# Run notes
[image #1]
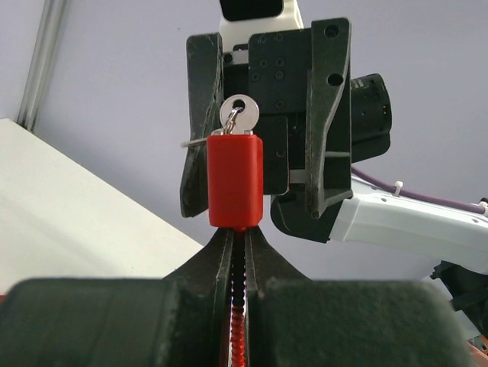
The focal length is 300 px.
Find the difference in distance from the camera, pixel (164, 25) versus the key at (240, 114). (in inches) That's about 19.3 inches.
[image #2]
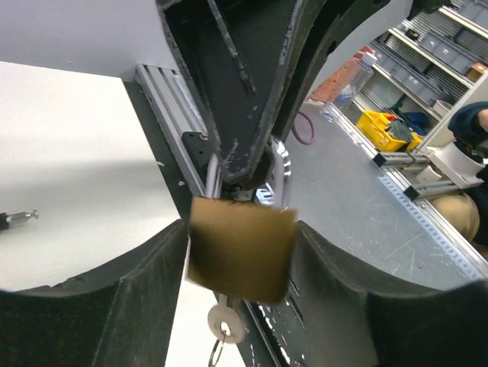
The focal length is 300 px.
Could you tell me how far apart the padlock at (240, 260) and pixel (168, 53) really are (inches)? It comes to 22.6 inches.
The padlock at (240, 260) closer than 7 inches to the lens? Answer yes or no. yes
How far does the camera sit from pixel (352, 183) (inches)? Approximately 24.2 inches.
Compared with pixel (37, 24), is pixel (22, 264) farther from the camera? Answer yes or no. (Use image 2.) no
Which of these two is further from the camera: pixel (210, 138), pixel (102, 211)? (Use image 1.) Pixel (102, 211) sits farther back.
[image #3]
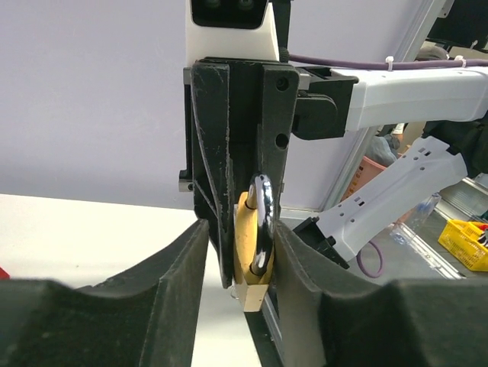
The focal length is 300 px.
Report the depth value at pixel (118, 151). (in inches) It's 23.3 inches away.
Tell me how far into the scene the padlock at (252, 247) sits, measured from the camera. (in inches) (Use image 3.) Looks like 4.9 inches.
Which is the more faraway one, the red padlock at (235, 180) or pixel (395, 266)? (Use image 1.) The farther one is pixel (395, 266).
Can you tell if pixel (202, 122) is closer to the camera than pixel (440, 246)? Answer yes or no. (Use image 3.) yes
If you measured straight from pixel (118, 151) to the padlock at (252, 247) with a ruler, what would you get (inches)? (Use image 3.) Around 21.4 inches, point to point.
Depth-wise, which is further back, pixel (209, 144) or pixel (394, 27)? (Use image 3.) Pixel (394, 27), I'd say.
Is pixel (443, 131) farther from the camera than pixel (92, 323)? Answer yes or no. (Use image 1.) yes
